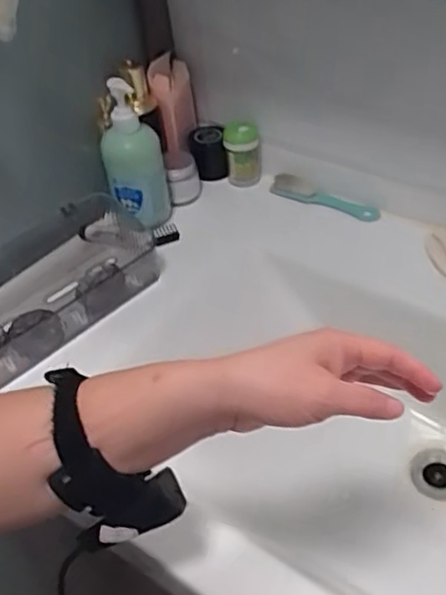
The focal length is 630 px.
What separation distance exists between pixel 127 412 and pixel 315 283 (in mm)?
406

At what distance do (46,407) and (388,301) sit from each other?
42.6cm

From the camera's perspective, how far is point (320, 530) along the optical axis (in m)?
0.678

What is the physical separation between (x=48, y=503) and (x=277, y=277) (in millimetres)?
441

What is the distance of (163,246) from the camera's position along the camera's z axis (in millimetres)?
795

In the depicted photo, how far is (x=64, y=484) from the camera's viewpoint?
0.387 meters

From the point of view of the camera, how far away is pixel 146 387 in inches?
15.32

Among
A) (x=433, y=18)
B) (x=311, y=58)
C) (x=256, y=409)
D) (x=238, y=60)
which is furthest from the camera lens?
(x=238, y=60)

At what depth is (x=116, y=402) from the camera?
0.387 meters

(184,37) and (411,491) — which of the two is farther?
(184,37)

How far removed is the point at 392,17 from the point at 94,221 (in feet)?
1.405

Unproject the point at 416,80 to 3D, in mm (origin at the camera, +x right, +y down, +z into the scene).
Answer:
(193, -217, 620)

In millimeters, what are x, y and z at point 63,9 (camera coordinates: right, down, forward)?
(-194, -350, 782)

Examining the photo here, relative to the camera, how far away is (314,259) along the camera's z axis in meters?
0.758

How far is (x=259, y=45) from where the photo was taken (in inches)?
28.64

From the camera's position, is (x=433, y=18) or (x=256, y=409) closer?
(x=256, y=409)

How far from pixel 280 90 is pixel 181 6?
15.7cm

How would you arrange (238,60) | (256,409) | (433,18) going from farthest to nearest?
(238,60) > (433,18) > (256,409)

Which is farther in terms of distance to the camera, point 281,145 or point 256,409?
point 281,145

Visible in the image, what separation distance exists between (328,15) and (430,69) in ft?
0.363

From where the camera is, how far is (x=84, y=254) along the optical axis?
2.645 ft

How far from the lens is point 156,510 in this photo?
0.415 metres

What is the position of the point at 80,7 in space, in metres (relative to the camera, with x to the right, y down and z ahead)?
(-0.172, -0.351, 0.779)
